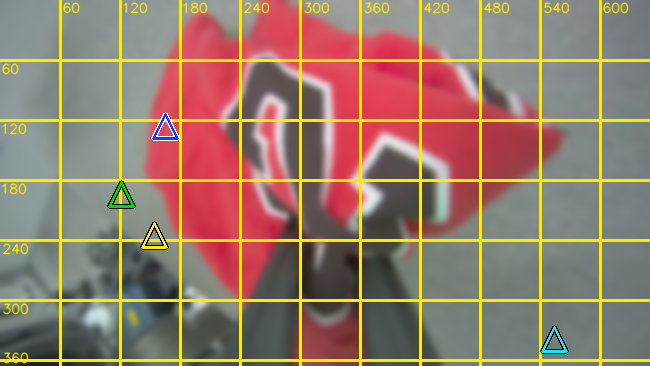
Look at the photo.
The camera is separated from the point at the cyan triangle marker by 0.130 meters.
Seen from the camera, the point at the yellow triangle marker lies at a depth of 0.232 meters.
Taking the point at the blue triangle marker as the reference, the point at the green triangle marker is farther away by 0.062 meters.
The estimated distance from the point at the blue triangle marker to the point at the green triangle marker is 0.117 meters.
